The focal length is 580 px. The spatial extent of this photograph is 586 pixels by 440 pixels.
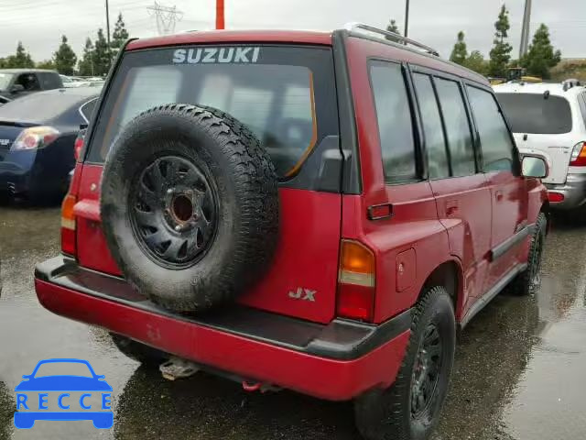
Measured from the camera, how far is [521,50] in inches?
889

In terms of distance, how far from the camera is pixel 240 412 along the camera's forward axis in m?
2.90

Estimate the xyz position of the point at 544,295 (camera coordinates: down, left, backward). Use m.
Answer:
(0.64, -2.14, -4.95)

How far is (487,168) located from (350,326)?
180 centimetres

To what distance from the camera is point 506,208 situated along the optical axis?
3807 mm

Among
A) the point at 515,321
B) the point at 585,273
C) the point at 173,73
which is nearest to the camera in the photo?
the point at 173,73

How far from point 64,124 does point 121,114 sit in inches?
189

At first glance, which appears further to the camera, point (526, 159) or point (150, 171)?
point (526, 159)

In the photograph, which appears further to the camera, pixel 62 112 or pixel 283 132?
pixel 62 112

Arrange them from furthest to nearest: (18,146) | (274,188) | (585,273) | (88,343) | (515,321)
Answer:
(18,146) → (585,273) → (515,321) → (88,343) → (274,188)

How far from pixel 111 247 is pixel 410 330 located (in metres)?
1.30

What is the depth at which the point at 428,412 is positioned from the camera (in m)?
2.73

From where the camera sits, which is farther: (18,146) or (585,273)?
(18,146)

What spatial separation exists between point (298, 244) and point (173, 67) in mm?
1069

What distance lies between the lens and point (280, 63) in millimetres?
2375

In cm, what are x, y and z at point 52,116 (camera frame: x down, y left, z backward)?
(-127, 296, -716)

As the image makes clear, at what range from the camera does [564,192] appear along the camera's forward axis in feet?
22.1

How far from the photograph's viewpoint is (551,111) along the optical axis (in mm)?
6945

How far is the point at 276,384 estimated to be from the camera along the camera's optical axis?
2.15 m

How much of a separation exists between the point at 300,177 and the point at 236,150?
292 millimetres

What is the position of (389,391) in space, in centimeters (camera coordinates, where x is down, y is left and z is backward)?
(69, -39, -234)

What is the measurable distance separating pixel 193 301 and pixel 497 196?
7.14ft

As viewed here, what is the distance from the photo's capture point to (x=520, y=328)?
4188mm
